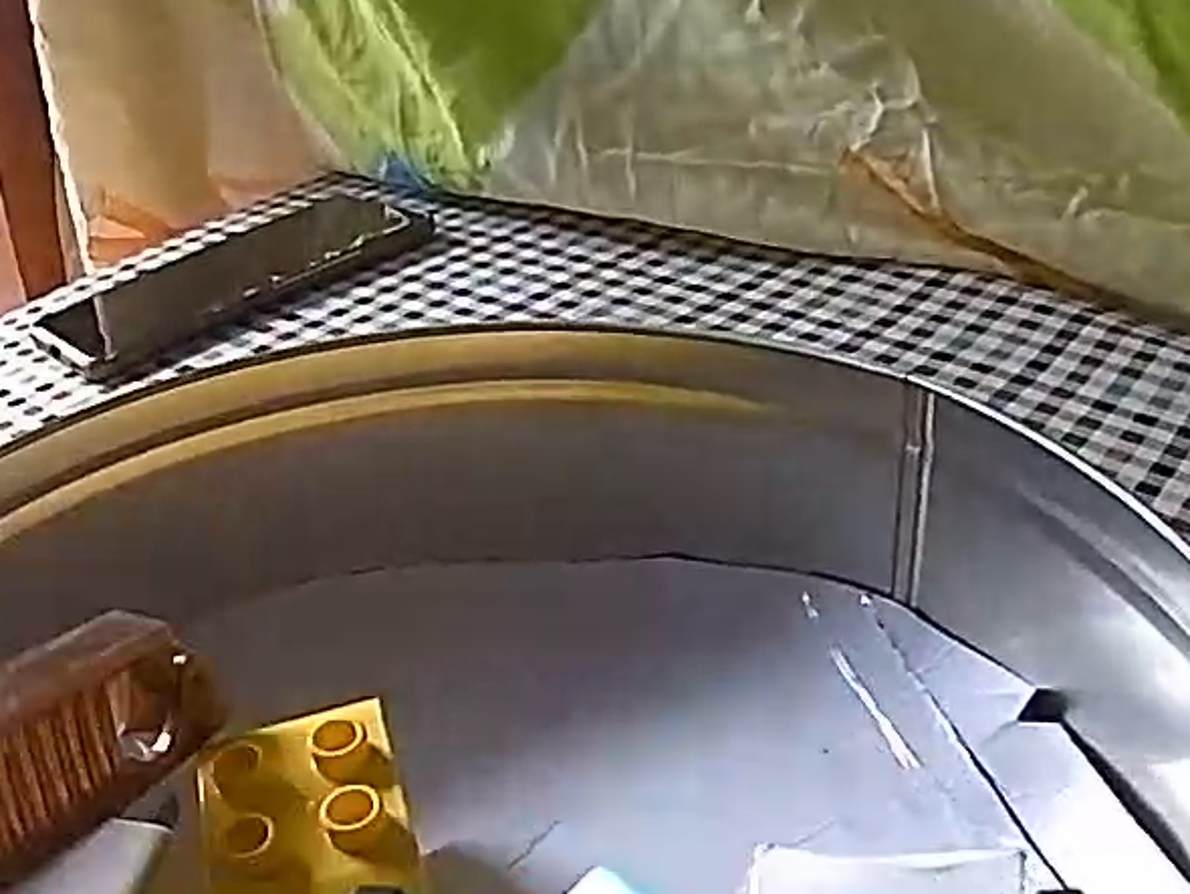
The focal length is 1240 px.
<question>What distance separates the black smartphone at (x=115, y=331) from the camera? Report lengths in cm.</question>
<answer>41.6</answer>
